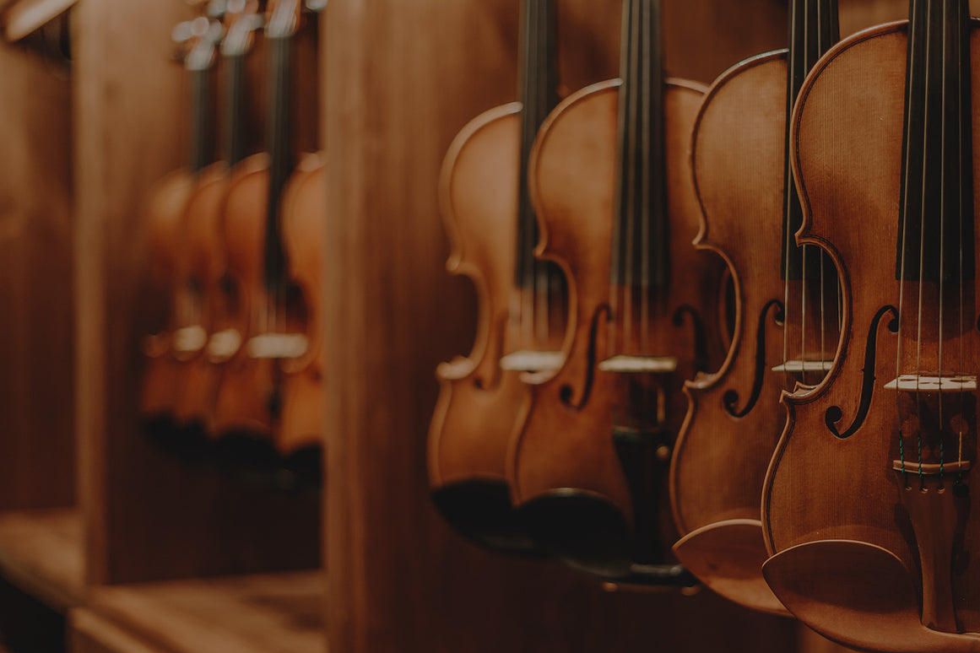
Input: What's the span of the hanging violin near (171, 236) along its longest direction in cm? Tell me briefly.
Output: The true length of the hanging violin near (171, 236), not its pixel size, is 45 cm.
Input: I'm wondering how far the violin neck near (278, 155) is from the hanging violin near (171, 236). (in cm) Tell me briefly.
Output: The distance from the hanging violin near (171, 236) to the violin neck near (278, 155) is 22 cm.
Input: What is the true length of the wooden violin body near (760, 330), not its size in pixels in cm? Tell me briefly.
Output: The longest side of the wooden violin body near (760, 330) is approximately 35 cm.
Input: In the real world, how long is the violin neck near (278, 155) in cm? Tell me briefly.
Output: The true length of the violin neck near (278, 155), not its pixel size, is 25 cm.
